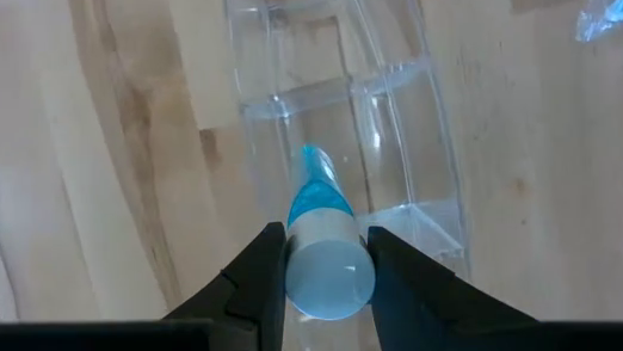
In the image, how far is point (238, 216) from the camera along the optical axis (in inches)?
9.02

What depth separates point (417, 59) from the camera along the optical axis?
0.219m

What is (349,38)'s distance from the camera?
0.218m

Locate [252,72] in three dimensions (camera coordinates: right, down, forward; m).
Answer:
(-0.035, -0.060, 0.222)

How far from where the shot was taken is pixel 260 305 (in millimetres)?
63

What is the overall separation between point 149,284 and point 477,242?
199 millimetres

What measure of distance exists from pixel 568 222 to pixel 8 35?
0.353 m

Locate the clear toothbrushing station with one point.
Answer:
(352, 123)

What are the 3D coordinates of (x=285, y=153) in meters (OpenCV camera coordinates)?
(-0.015, -0.013, 0.225)

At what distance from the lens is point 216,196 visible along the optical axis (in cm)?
22.9

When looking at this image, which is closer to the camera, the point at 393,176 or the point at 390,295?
the point at 390,295

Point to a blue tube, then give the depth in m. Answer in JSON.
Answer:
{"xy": [321, 242], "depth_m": 0.089}

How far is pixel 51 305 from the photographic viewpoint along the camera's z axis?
0.238m

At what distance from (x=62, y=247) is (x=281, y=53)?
0.599 ft

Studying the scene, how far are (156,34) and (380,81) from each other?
0.134 m

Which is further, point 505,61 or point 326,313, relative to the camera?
point 505,61

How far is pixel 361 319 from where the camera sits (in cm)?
24.0

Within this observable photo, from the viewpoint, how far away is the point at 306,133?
0.732 ft

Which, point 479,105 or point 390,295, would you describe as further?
point 479,105
